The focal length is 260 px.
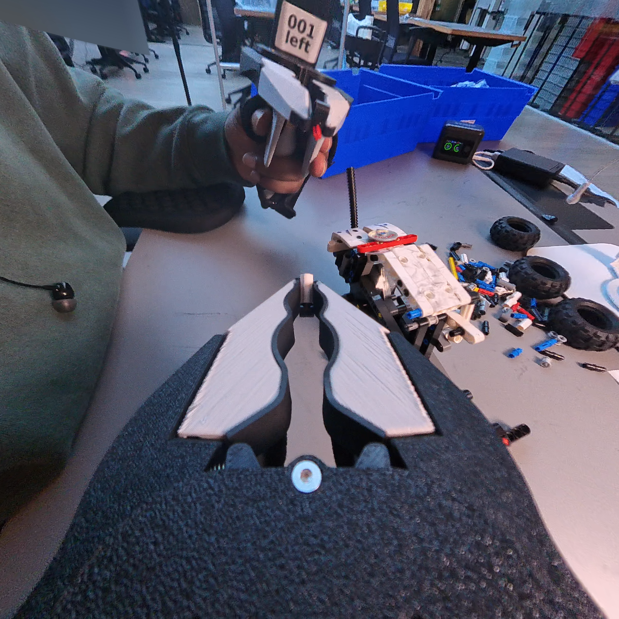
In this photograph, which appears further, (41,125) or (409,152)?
(409,152)

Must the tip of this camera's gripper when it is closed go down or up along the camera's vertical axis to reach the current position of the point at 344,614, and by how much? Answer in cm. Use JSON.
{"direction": "down", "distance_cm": 5.8}

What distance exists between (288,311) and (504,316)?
0.257 metres

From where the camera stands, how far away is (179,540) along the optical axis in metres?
0.043

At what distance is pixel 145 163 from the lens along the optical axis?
31.6 cm

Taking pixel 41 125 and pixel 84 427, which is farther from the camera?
pixel 41 125

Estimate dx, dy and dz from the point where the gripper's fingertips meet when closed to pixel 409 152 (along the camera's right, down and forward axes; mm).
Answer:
(212, -319, 398)

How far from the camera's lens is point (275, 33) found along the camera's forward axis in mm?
226

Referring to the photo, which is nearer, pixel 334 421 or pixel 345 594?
pixel 345 594

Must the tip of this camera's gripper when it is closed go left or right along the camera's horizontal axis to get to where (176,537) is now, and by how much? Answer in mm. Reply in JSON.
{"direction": "left", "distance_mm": 22}

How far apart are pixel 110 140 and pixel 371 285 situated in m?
0.351

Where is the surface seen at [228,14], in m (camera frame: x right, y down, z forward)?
(-0.671, -2.450, 2.158)

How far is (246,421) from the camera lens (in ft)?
0.216

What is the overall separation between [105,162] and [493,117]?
2.534 feet

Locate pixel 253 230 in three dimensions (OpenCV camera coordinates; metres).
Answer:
(-0.073, -0.104, 0.339)

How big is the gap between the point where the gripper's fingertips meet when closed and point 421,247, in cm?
9.8

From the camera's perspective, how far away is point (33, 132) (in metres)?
0.219

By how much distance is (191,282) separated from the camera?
10.76 inches

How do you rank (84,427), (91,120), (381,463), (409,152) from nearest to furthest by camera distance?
(381,463) → (84,427) → (91,120) → (409,152)

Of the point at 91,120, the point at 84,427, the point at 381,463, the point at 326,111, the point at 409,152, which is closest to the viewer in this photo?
the point at 381,463

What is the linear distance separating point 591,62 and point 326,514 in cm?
579.4

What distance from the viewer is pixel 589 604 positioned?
0.041 meters

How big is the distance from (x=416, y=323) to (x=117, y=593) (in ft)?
0.581

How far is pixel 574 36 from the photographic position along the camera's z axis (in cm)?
344.1

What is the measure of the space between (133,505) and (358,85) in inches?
30.79

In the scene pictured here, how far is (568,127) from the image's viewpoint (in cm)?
334.3

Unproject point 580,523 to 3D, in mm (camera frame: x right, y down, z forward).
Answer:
(172, 135, 165)
